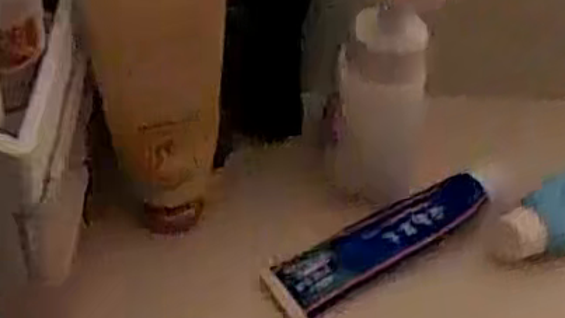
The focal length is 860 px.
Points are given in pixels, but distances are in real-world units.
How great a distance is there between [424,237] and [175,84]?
0.590 ft

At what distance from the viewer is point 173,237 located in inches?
20.60

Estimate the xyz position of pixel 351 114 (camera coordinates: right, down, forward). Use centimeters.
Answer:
(4.6, -3.0, 57.4)

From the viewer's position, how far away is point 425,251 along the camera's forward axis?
1.707ft

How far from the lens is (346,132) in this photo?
58.2cm

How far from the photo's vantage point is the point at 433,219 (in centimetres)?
53.6

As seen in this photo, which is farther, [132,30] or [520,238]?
[520,238]

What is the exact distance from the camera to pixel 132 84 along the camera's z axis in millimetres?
457

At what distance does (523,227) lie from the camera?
0.53m

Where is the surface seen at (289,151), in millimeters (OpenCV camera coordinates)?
(5, -5, 567)

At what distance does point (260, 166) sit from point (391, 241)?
0.313 ft

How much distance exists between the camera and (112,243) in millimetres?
503

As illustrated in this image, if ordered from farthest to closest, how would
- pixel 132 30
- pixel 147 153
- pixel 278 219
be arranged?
pixel 278 219
pixel 147 153
pixel 132 30

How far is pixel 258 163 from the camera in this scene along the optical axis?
548mm

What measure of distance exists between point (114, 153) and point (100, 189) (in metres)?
0.02

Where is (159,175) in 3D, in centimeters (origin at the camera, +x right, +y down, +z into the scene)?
(-7.2, 1.0, 50.0)

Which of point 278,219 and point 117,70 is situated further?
point 278,219

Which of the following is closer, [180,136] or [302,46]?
[180,136]

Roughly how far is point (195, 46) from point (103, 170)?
90mm

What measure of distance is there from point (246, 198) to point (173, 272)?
0.07 meters

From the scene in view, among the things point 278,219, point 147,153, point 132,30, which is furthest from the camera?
point 278,219

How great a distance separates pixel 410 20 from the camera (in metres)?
0.50

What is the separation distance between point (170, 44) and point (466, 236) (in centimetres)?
21.5
